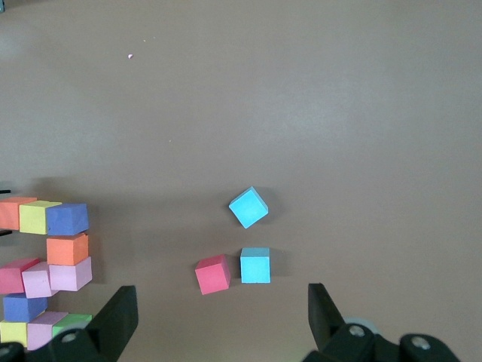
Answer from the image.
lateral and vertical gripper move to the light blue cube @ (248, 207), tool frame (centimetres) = right 2.8, down 4.2
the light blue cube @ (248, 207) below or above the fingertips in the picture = above
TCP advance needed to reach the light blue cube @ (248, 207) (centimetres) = 43.7
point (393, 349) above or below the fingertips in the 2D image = below
